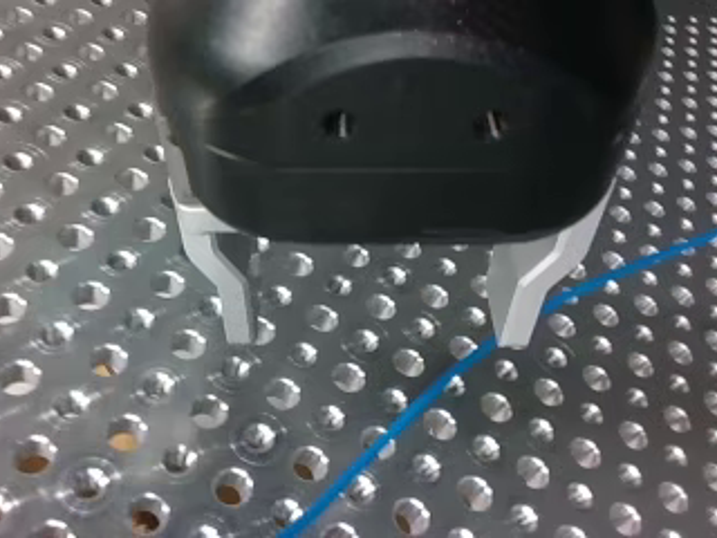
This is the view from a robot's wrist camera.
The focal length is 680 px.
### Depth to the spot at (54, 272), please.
Roughly 7.0in from the viewpoint.

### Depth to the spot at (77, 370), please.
Roughly 6.4in from the viewpoint.

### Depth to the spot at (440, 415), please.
Roughly 7.4in from the viewpoint.

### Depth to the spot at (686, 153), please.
Roughly 12.5in from the viewpoint.

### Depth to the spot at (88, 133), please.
Roughly 8.3in from the viewpoint.

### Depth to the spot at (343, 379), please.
Roughly 7.3in from the viewpoint.

